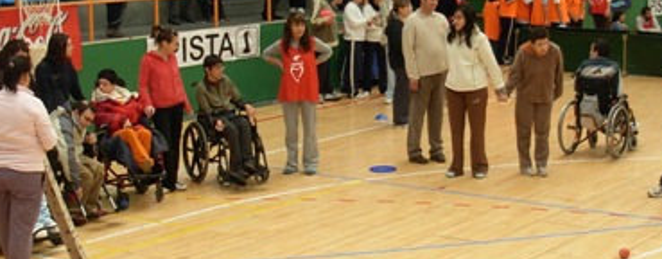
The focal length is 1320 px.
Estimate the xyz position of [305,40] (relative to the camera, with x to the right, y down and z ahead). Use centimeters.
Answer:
(-25, -87, 1297)

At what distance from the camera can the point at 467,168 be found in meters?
13.6

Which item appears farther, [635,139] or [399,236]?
[635,139]

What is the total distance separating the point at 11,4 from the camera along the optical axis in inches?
662

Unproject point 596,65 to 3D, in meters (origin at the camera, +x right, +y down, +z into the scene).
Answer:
(2.80, -0.67, 13.94)

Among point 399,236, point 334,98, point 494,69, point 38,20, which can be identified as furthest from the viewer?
point 334,98

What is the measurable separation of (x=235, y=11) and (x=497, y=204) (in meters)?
8.99

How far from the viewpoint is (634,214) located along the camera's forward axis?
11327mm

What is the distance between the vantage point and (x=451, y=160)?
45.6 feet

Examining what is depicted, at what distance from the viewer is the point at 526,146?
43.0ft

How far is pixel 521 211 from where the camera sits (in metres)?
11.6

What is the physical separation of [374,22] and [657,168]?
567 centimetres

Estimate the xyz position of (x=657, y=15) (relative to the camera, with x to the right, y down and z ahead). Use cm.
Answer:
(702, -245, 2844)

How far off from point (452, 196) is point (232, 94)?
7.67 feet

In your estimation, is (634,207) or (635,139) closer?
(634,207)

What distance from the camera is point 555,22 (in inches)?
850

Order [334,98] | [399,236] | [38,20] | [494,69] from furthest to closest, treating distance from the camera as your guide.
[334,98], [38,20], [494,69], [399,236]

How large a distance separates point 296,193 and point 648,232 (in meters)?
3.38

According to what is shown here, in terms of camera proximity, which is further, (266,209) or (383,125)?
(383,125)

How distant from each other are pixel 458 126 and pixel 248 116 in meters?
2.11

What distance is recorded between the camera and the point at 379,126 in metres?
16.2

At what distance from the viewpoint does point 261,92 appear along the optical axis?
59.5 ft

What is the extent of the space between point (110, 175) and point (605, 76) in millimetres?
5219
